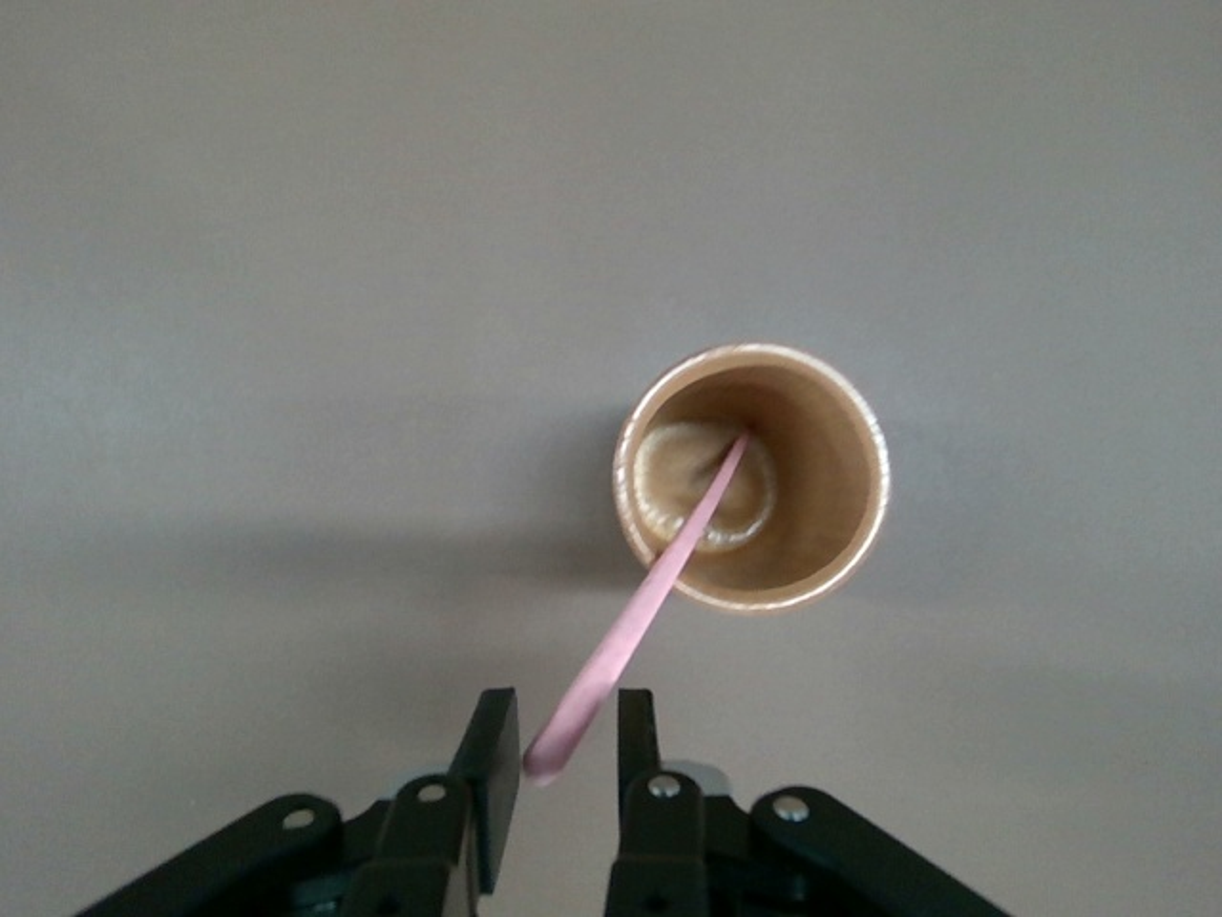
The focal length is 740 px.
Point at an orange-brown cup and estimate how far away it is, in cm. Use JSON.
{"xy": [795, 524], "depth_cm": 27.9}
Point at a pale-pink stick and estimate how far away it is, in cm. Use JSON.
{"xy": [554, 746], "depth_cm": 15.7}
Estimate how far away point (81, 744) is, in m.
0.339
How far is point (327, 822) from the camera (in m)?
0.109
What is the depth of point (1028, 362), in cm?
34.1
